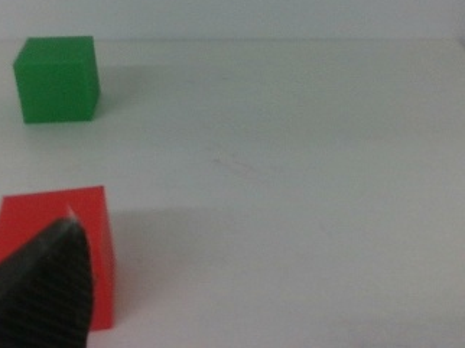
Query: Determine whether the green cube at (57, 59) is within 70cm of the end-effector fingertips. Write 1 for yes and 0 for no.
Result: 1
